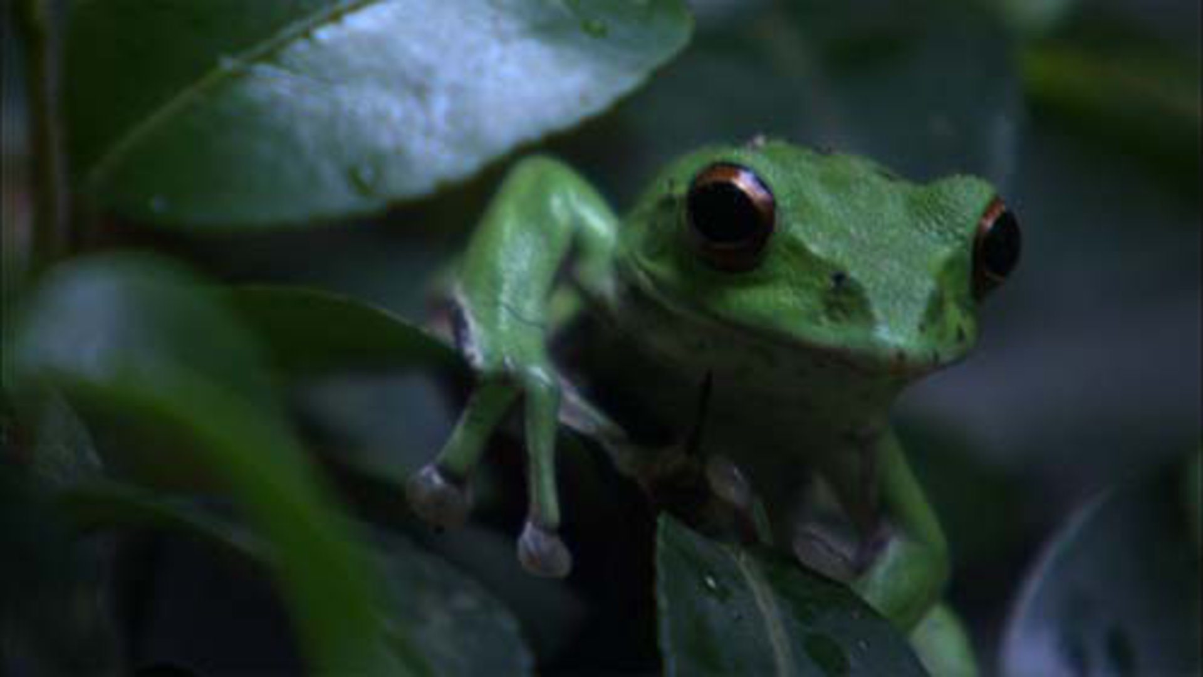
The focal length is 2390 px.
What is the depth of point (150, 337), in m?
0.094
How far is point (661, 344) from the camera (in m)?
0.141
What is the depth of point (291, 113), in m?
0.128
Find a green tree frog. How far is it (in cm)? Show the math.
Pixel: (729, 350)
Edges: (460, 345), (965, 350)
Apparent span = √((965 − 460)² + (350 − 345)²) = 505 px
Physical span ≈ 2.9 cm
Distance = focal length × physical span ÷ apparent span = 2390 × 2.9 ÷ 505 = 13.7 cm
